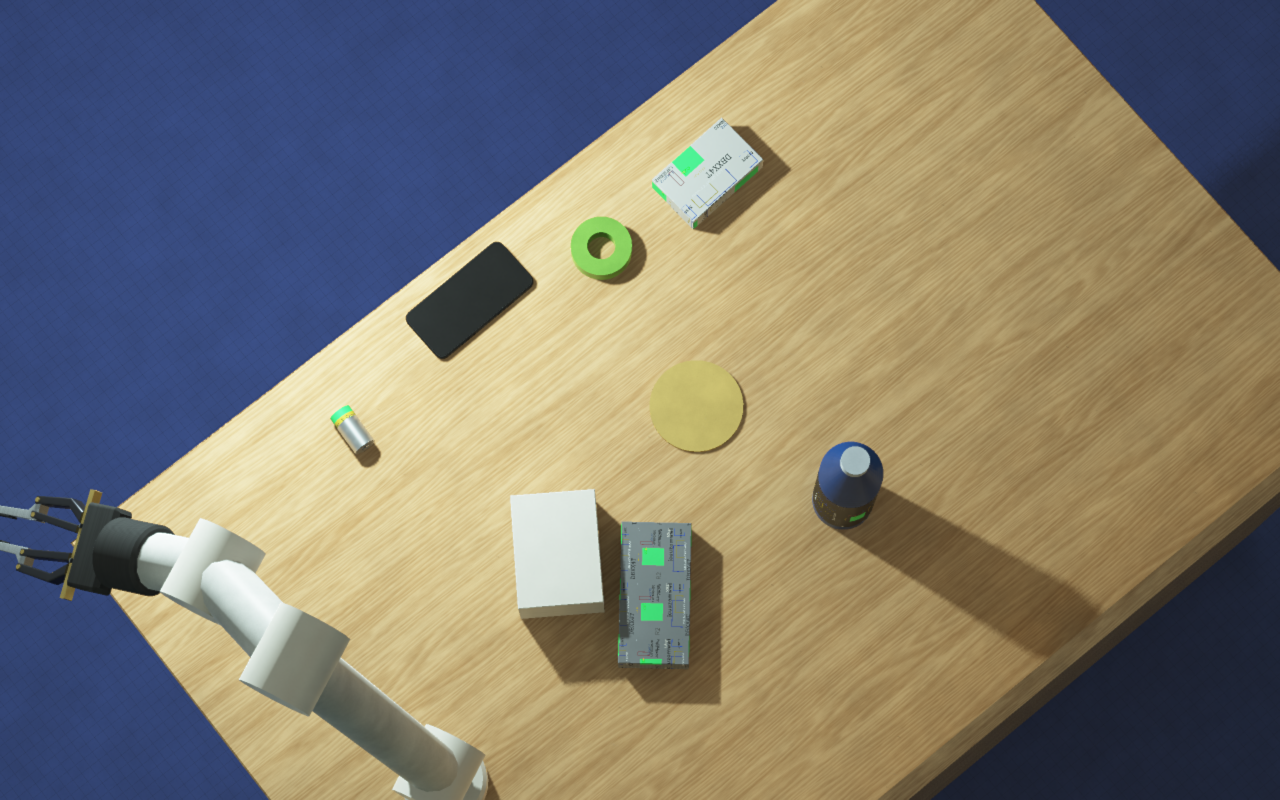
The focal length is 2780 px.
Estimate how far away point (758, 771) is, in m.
3.01
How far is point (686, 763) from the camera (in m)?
3.01
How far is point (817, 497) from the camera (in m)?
3.01
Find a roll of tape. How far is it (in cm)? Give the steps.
Position in the image: (596, 231)
Edges: (601, 216), (601, 279)
Apparent size = 279 − 216 = 63 px
Real size ≈ 7.3 cm
Depth = focal length × real size ÷ apparent size = 2780 × 7.3 ÷ 63 = 322.1 cm
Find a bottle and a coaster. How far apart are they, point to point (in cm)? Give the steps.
Bottle: at (847, 485), depth ≈ 291.3 cm
Coaster: at (696, 406), depth ≈ 309.9 cm
Offset in the image plane ≈ 17.5 cm
Depth offset = 309.9 − 291.3 = 18.6 cm
Total distance = √(offset in the image plane² + depth offset²) = √(17.5² + 18.6²) = 25.5 cm
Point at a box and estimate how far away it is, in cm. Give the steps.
Position in the image: (557, 554)
Edges: (552, 492), (561, 615)
Apparent size = √((561 − 552)² + (615 − 492)²) = 123 px
Real size ≈ 13.3 cm
Depth = focal length × real size ÷ apparent size = 2780 × 13.3 ÷ 123 = 300.6 cm
